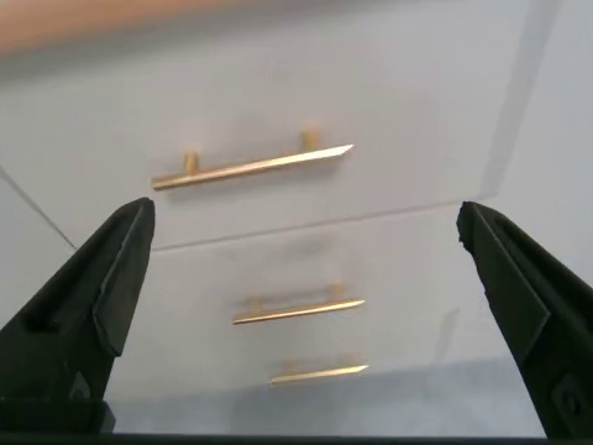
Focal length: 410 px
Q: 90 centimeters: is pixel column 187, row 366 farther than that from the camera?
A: No.
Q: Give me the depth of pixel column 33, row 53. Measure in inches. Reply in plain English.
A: The estimated depth of pixel column 33, row 53 from the camera is 9.4 inches.
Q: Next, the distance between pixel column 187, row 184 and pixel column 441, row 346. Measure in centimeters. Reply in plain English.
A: The segment joining pixel column 187, row 184 and pixel column 441, row 346 has a length of 49.1 centimeters.
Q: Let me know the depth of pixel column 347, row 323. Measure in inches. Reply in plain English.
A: From the lens, pixel column 347, row 323 is about 21.0 inches away.
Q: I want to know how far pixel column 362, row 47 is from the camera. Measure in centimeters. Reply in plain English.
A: Seen from the camera, pixel column 362, row 47 lies at a depth of 25.7 centimeters.
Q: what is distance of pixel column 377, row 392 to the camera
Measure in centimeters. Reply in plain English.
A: Along the camera's viewing axis, pixel column 377, row 392 is 77.8 centimeters out.
